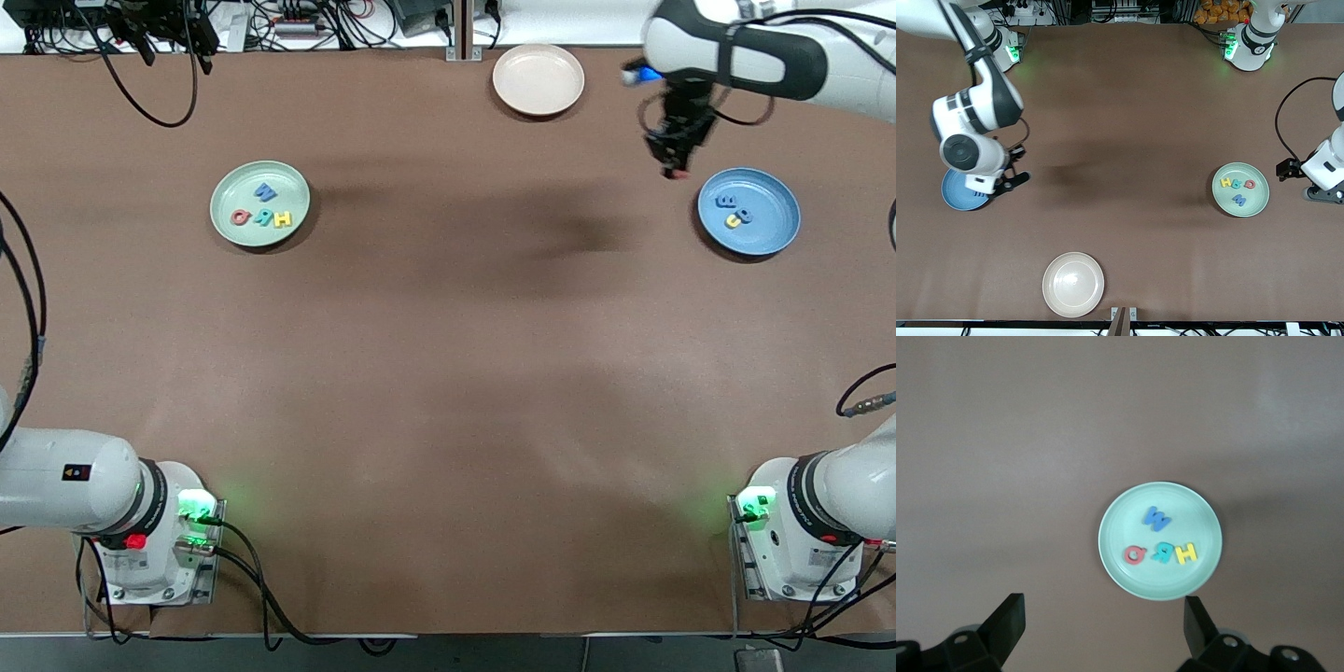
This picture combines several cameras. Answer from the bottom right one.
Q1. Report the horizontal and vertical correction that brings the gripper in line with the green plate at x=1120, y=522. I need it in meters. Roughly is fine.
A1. 0.01 to the right, 0.01 up

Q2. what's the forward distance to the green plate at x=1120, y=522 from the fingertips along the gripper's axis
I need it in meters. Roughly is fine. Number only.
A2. 0.30

